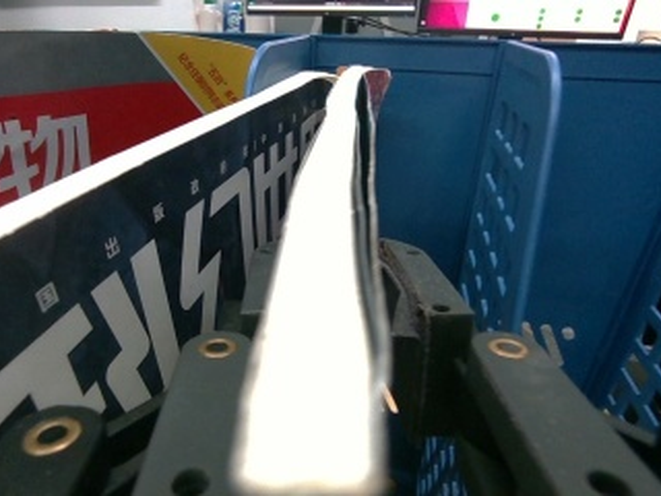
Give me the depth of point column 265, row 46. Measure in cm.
13.4cm
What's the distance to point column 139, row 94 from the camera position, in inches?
5.6in
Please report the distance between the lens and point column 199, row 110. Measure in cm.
16.3cm
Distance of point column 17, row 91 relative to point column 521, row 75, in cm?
15.2cm
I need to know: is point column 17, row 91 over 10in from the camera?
No
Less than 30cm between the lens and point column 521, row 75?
Yes
